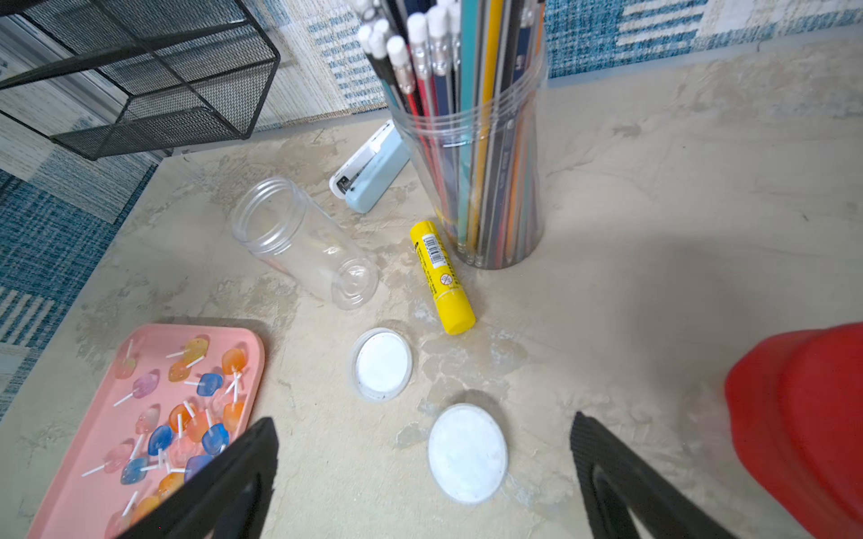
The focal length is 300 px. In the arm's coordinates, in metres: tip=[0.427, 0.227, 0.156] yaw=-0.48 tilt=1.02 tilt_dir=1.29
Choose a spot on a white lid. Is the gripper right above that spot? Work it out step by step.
White lid: at (466, 452)
Where the gripper would land: (488, 447)
Offset right in the picture ≈ -0.015 m
Offset up in the picture ≈ -0.003 m
Picture right, in the arm's axes = (cos(yaw), sin(yaw)) = (cos(-0.48), sin(-0.48)) = (0.887, -0.462)
Picture up, in the arm's axes = (-sin(yaw), cos(yaw)) = (0.462, 0.887)
Move = offset right × picture right + offset up × picture up = -0.015 × (0.887, -0.462) + (-0.003) × (0.462, 0.887) = (-0.015, 0.004) m
New position = tip + move = (0.427, 0.227) + (-0.015, 0.004) = (0.412, 0.231) m
Length of the move = √((-0.015)² + 0.004²) = 0.016 m
Lined up (within 0.02 m)? 0.016 < 0.02, so yes
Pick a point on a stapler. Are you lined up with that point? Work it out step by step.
Stapler: at (369, 171)
Where the gripper would land: (488, 447)
Offset right in the picture ≈ -0.098 m
Offset up in the picture ≈ 0.239 m
Picture right, in the arm's axes = (cos(yaw), sin(yaw)) = (cos(-0.48), sin(-0.48)) = (0.887, -0.462)
Picture up, in the arm's axes = (-sin(yaw), cos(yaw)) = (0.462, 0.887)
Move = offset right × picture right + offset up × picture up = -0.098 × (0.887, -0.462) + 0.239 × (0.462, 0.887) = (0.023, 0.257) m
New position = tip + move = (0.427, 0.227) + (0.023, 0.257) = (0.450, 0.484) m
Length of the move = √(0.023² + 0.257²) = 0.258 m
Lined up (within 0.02 m)? 0.258 ≥ 0.02, so no
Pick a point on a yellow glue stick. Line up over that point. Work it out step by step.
Yellow glue stick: at (440, 274)
Where the gripper would land: (488, 447)
Offset right in the picture ≈ -0.025 m
Offset up in the picture ≈ 0.115 m
Picture right, in the arm's axes = (cos(yaw), sin(yaw)) = (cos(-0.48), sin(-0.48)) = (0.887, -0.462)
Picture up, in the arm's axes = (-sin(yaw), cos(yaw)) = (0.462, 0.887)
Move = offset right × picture right + offset up × picture up = -0.025 × (0.887, -0.462) + 0.115 × (0.462, 0.887) = (0.031, 0.114) m
New position = tip + move = (0.427, 0.227) + (0.031, 0.114) = (0.458, 0.341) m
Length of the move = √(0.031² + 0.114²) = 0.118 m
Lined up already (within 0.02 m)? 0.118 ≥ 0.02, so no
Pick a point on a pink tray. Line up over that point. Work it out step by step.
Pink tray: at (80, 466)
Where the gripper would land: (488, 447)
Offset right in the picture ≈ -0.418 m
Offset up in the picture ≈ -0.017 m
Picture right, in the arm's axes = (cos(yaw), sin(yaw)) = (cos(-0.48), sin(-0.48)) = (0.887, -0.462)
Picture up, in the arm's axes = (-sin(yaw), cos(yaw)) = (0.462, 0.887)
Move = offset right × picture right + offset up × picture up = -0.418 × (0.887, -0.462) + (-0.017) × (0.462, 0.887) = (-0.379, 0.178) m
New position = tip + move = (0.427, 0.227) + (-0.379, 0.178) = (0.048, 0.405) m
Length of the move = √((-0.379)² + 0.178²) = 0.419 m
Lined up already (within 0.02 m)? 0.419 ≥ 0.02, so no
